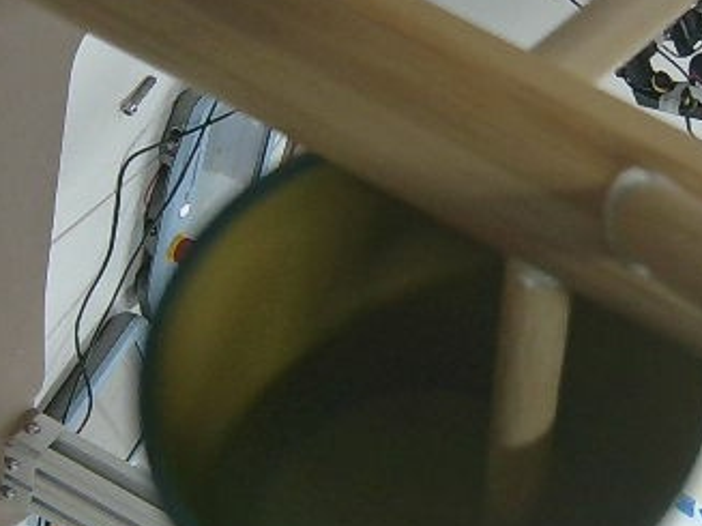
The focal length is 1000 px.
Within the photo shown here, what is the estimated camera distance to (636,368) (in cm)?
15.5

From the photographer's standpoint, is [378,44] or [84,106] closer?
[378,44]

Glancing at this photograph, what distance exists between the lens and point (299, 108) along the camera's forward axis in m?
0.120

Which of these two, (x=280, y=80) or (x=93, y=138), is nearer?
(x=280, y=80)

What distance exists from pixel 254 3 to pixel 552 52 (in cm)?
3.8

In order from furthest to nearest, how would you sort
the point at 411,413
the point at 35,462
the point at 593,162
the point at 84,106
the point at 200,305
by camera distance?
1. the point at 84,106
2. the point at 35,462
3. the point at 411,413
4. the point at 200,305
5. the point at 593,162

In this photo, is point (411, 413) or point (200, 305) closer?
point (200, 305)

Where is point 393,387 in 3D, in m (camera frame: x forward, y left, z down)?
(0.178, -0.008, 0.022)

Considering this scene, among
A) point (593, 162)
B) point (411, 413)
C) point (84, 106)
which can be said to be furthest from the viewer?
point (84, 106)

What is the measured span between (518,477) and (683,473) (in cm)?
2.5

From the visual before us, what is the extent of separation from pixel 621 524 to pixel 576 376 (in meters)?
0.025

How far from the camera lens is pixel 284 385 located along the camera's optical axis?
167mm

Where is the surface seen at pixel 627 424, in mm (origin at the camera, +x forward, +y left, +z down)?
(158, -45, 26)

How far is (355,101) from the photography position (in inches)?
4.62

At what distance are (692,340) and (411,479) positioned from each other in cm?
7.2

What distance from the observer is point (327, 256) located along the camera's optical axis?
0.515ft

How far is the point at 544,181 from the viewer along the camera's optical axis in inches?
4.49

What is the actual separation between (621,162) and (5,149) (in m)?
0.423

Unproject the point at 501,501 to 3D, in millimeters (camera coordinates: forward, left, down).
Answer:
(157, -24, 38)

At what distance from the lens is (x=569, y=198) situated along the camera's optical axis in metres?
0.114

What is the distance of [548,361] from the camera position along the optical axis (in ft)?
0.440

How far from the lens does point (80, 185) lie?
0.835 metres

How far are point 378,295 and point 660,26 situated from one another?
0.063 m
